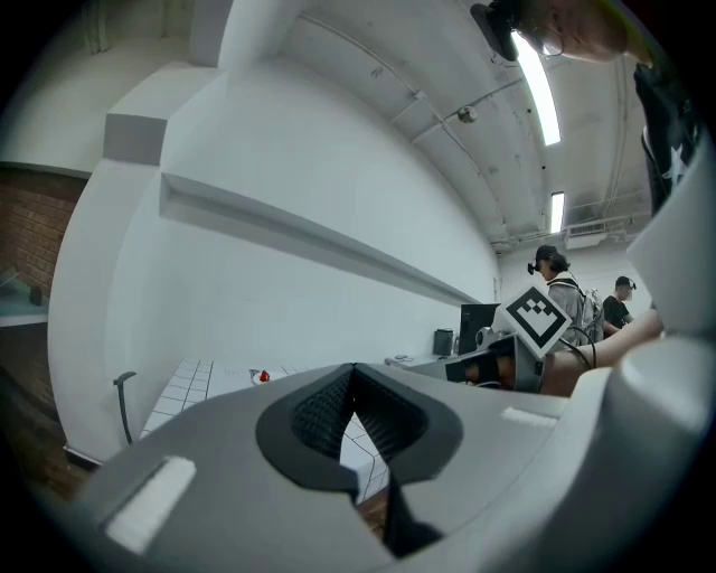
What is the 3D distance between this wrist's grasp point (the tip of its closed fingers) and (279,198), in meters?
0.819

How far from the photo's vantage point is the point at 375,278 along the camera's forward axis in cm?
116.9

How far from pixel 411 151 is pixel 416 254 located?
3.568 ft

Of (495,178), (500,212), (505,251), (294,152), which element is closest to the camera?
(294,152)

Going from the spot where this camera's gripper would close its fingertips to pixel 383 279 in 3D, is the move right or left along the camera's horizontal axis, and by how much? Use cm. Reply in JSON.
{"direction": "right", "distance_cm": 16.3}

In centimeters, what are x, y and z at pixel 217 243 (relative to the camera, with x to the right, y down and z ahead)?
(-66.7, -19.7, 64.6)

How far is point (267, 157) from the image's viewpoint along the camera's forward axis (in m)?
0.644

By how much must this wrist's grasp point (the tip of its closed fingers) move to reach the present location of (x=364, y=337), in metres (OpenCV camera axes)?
(0.023, 0.292, 0.976)

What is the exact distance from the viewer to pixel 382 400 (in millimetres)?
78

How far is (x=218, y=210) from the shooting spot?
644 mm

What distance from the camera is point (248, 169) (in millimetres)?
596

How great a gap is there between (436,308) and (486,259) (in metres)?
1.659

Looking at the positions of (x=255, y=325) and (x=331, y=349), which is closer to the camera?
(x=255, y=325)

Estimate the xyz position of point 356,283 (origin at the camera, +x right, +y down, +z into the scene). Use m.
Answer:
(-0.020, -0.010, 1.076)

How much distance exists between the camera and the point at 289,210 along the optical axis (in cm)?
70.9

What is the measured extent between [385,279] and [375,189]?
24.68 inches

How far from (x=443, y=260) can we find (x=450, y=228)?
43.8 cm

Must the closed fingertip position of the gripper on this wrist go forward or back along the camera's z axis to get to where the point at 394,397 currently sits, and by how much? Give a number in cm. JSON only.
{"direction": "back", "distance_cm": 3.9}

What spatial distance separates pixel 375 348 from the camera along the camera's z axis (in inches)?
44.57

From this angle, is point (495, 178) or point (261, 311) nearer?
point (261, 311)

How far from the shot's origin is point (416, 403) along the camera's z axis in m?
0.061

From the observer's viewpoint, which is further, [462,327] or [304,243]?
[462,327]

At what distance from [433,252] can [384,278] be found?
55.4 centimetres

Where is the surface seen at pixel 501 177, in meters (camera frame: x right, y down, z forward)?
(1.772, -1.346, 1.515)

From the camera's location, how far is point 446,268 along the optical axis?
152.4cm

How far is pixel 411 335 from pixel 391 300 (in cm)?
38.2

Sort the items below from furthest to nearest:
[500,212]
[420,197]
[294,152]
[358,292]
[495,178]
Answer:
[500,212], [495,178], [420,197], [358,292], [294,152]
